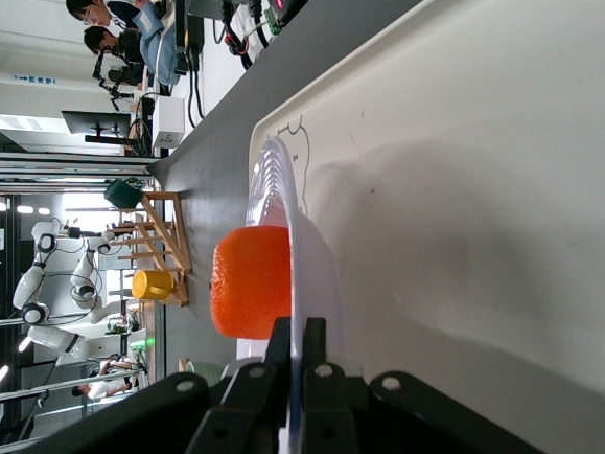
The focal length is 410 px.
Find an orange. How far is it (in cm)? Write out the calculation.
Position in the image: (251, 257)
Edge pixels: (250, 227), (250, 338)
Span in the image = 338 - 227 = 111 px
True span ≈ 5.8 cm
Depth = focal length * true span / span in the image = 410 * 5.8 / 111 = 21.4 cm
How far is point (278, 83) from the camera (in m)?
0.39
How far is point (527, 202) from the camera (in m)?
0.14
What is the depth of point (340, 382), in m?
0.12
